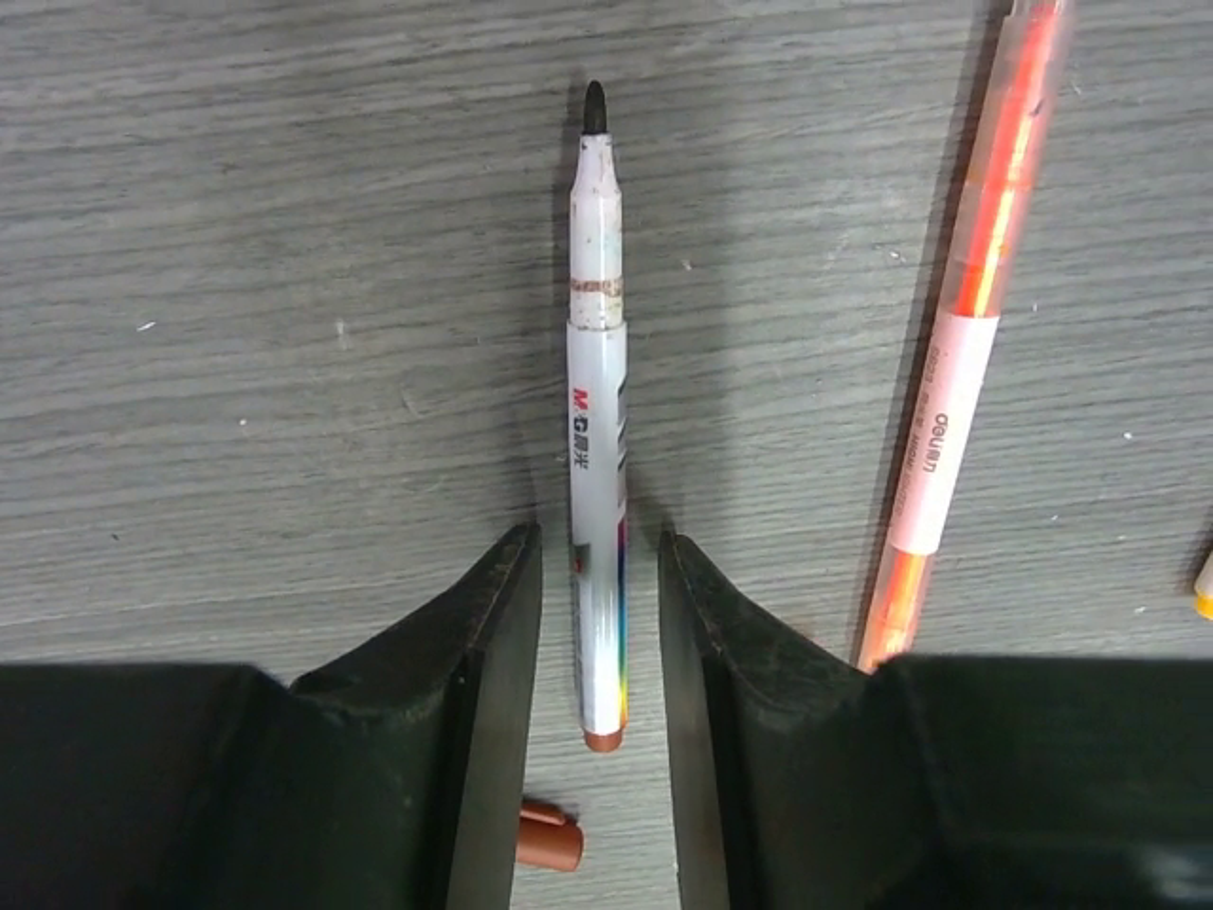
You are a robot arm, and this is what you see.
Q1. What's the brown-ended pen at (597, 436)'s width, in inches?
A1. 0.4 in

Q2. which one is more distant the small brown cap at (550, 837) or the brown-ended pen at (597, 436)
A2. the small brown cap

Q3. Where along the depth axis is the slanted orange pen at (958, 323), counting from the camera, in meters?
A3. 0.124 m

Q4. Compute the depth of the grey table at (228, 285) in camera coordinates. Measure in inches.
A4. 4.8 in

